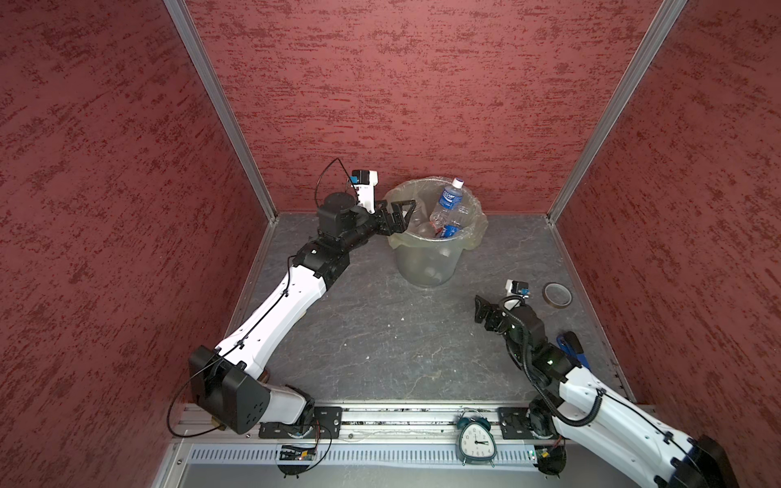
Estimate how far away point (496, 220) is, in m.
1.220
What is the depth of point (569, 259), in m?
1.164
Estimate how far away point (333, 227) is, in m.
0.526
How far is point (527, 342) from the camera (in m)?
0.601
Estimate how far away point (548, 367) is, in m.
0.589
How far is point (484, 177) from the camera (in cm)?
111.8
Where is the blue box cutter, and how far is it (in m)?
(569, 341), 0.854 m
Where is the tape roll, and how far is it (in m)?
(557, 295), 1.003 m
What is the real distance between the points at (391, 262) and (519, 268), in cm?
46.6
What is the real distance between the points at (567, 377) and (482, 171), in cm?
74.4
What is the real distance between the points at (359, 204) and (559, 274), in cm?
81.6
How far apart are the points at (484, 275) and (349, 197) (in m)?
0.670
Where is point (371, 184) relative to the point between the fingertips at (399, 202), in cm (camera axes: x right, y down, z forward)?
-6.0, -2.6, -8.8
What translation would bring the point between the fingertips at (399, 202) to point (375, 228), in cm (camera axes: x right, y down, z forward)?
-5.2, 6.7, -7.9
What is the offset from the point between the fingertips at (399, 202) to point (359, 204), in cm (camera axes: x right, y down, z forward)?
-8.5, 1.7, -8.7
